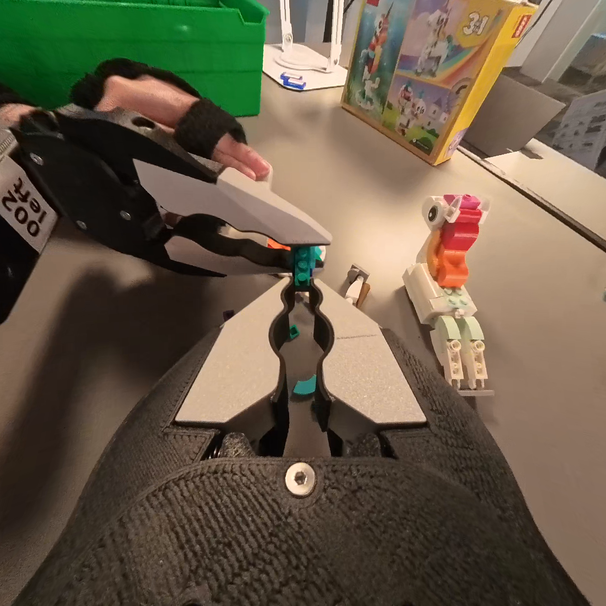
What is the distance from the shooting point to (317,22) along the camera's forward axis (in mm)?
2054

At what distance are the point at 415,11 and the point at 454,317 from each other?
350 mm

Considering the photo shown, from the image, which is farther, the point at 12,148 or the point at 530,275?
the point at 530,275

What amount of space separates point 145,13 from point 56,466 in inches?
14.97

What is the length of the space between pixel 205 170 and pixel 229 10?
0.939 ft

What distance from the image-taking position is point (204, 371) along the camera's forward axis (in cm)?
7.9

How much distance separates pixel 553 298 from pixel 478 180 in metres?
0.186

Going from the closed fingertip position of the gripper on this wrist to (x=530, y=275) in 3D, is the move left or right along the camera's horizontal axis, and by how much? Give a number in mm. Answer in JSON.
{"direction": "right", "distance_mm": 218}

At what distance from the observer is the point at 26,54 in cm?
23.8

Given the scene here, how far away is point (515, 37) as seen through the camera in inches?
9.99

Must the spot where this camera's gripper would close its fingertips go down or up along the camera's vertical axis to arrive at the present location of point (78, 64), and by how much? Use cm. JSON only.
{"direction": "up", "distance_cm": 22.7}

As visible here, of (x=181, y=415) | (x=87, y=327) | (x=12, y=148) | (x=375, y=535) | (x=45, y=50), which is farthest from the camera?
(x=45, y=50)

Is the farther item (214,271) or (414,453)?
(214,271)

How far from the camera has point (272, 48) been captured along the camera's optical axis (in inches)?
20.70

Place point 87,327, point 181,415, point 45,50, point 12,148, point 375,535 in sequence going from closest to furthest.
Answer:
point 375,535, point 181,415, point 12,148, point 87,327, point 45,50

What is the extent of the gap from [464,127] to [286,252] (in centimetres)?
33.0

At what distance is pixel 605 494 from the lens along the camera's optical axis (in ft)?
0.486

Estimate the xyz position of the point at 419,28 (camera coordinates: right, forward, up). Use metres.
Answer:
(0.130, 0.285, 0.307)

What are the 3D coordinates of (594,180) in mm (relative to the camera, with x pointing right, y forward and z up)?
(420, 366, 177)

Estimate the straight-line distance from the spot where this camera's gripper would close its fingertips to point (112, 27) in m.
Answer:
0.323

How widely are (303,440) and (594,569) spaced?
0.520ft

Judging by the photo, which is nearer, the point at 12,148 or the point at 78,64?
the point at 12,148

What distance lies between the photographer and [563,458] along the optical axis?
157 millimetres

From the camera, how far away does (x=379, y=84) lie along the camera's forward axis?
34.5cm

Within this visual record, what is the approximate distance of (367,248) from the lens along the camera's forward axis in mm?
241

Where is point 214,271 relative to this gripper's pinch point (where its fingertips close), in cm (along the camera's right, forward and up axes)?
(-5.9, 1.8, 0.8)

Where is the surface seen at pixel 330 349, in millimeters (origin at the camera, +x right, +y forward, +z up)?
(9, 86, -16)
